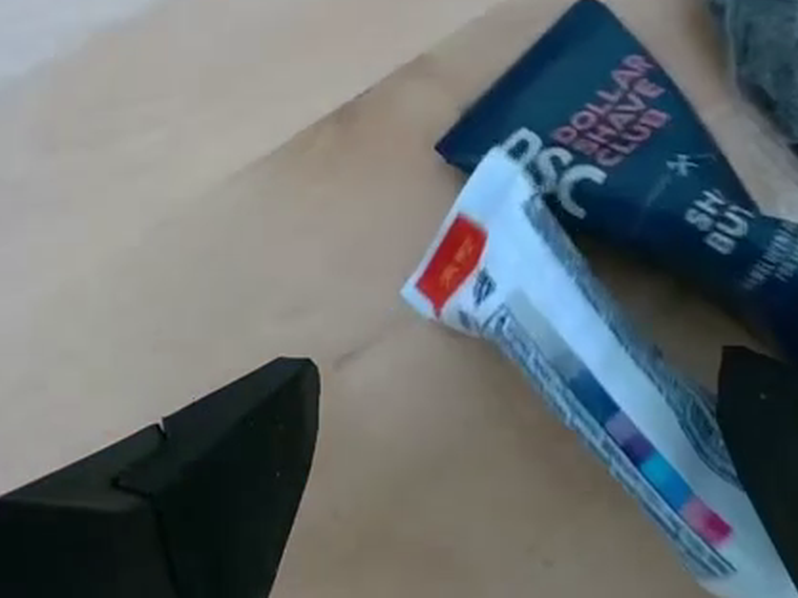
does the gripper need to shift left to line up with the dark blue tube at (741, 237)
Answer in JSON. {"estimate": false}
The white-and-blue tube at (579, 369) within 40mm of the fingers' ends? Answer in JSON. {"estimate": true}
